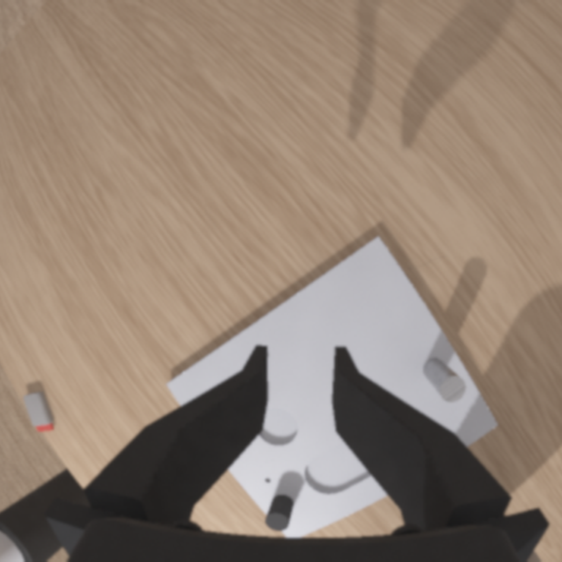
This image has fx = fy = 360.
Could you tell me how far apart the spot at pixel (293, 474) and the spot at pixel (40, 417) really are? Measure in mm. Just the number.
231
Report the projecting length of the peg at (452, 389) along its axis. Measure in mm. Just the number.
43
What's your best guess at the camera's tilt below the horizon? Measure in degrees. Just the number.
80
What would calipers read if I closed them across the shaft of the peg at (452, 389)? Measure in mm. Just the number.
15
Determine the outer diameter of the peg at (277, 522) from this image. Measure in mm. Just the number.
16
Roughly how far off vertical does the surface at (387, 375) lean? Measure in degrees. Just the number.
90
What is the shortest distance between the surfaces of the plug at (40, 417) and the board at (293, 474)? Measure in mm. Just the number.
140
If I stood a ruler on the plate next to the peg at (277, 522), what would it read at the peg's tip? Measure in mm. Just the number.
24
